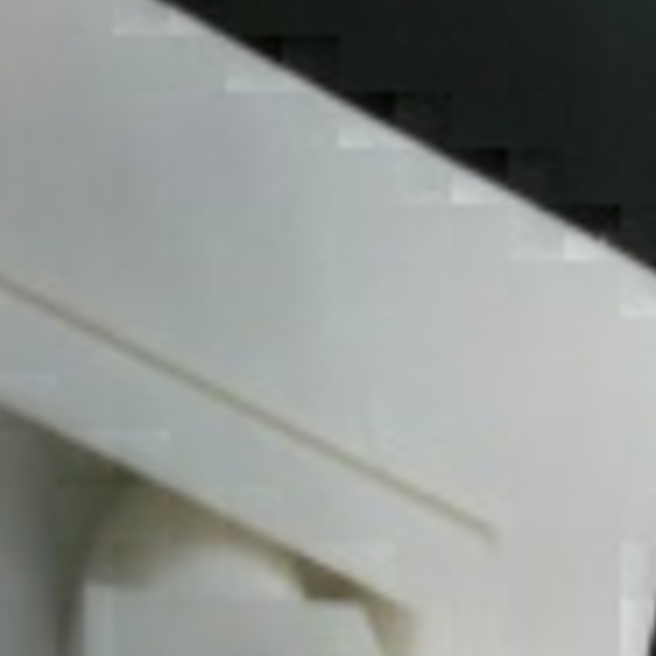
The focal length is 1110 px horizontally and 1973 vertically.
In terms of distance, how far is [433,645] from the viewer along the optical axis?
129 millimetres

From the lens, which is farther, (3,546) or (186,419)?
(3,546)

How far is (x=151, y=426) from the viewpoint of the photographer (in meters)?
0.12

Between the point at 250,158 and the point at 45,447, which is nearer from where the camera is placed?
the point at 250,158

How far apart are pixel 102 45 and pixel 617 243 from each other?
3.07 inches

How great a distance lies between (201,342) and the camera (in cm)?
11.9

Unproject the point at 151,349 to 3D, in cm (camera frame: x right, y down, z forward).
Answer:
(-1.9, 0.1, 11.8)

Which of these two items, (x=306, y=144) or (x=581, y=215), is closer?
(x=306, y=144)

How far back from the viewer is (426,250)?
0.407 ft

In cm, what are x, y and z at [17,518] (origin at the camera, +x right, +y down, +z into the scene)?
(-4.1, 1.4, 14.3)

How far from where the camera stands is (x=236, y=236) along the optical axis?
11.9cm

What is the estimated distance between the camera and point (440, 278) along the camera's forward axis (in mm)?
125

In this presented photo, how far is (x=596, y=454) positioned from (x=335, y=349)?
3.1cm

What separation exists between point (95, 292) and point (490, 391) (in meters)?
0.04

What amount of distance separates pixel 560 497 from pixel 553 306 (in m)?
0.01

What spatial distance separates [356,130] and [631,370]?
36mm

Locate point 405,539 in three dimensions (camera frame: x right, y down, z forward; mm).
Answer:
(9, 13, 127)

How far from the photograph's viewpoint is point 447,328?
0.13 metres

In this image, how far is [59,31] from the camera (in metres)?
0.11

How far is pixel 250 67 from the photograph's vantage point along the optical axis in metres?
0.12

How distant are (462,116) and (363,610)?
0.146 feet
